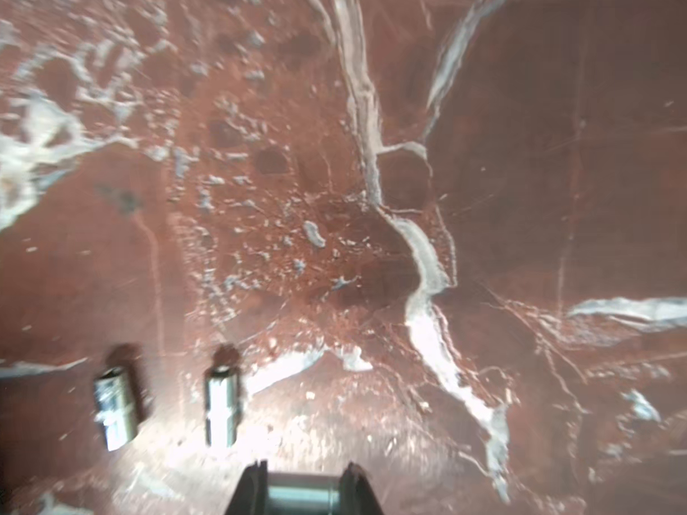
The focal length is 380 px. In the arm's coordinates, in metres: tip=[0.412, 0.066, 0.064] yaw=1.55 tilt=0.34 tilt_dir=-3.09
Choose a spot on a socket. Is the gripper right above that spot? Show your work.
Socket: pixel (302, 500)
Going straight down, the gripper lands at: (303, 484)
Gap right in the image ≈ 0.000 m
Gap up in the image ≈ -0.002 m
Image right, in the arm's axes = (cos(yaw), sin(yaw)) = (cos(1.55), sin(1.55)) = (0.021, 1.000)
Image up, in the arm's axes = (-sin(yaw), cos(yaw)) = (-1.000, 0.021)
Move = gap right · image right + gap up · image up = 0.000 · (0.021, 1.000) + (-0.002) · (-1.000, 0.021) = (0.002, 0.000) m
Goal = tip + move = (0.412, 0.066) + (0.002, 0.000) = (0.414, 0.066) m
Length of the move = √(0.002² + 0.000²) = 0.002 m
Lined up (within 0.02 m)? 0.002 < 0.02, so yes
